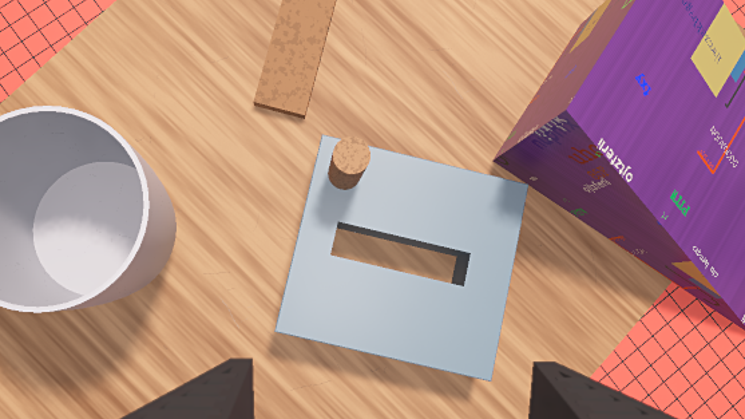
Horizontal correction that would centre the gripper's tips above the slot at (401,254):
5 cm
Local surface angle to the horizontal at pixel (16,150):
88°
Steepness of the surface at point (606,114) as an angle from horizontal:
30°
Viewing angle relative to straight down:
10°
